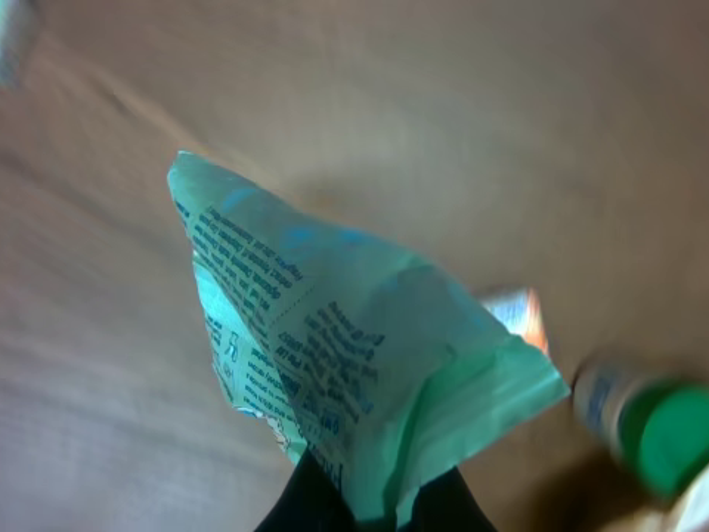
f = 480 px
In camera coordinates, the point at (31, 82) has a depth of 30.9 cm.
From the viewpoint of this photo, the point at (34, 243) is 32.0 cm away.
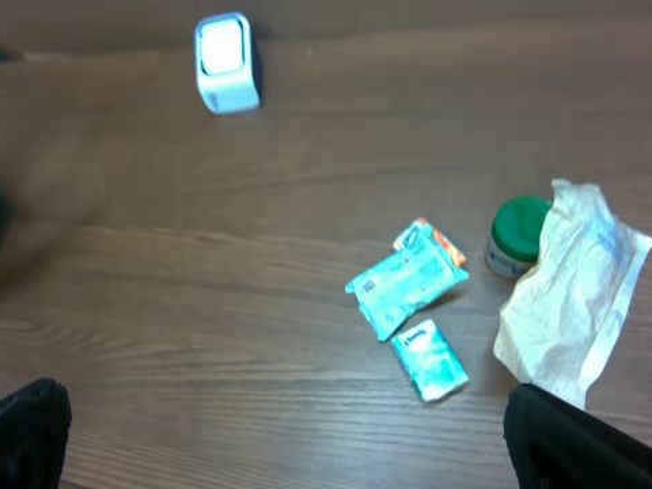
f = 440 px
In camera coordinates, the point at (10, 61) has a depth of 91.5 cm.
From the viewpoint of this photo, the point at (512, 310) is 40.3 cm away.
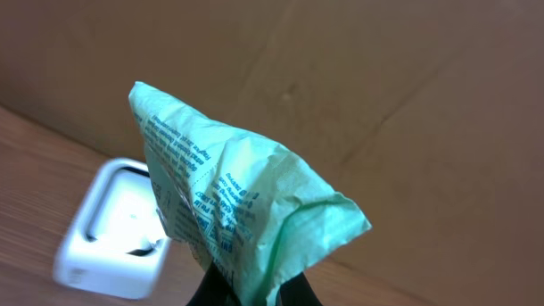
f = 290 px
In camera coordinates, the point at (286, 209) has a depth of 7.4 cm.
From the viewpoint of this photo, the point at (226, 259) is 7.8 cm away.
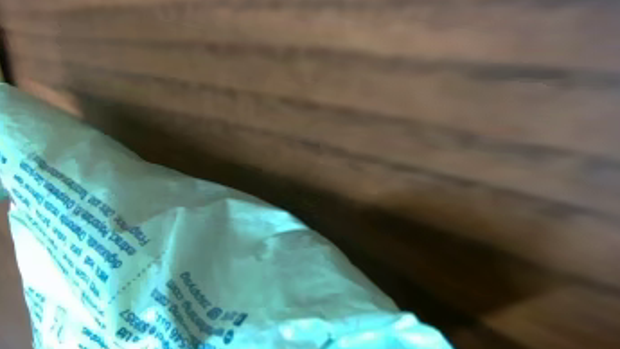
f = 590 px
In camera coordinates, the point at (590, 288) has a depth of 6.8 cm.
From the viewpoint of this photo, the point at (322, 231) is 9.6 cm away.
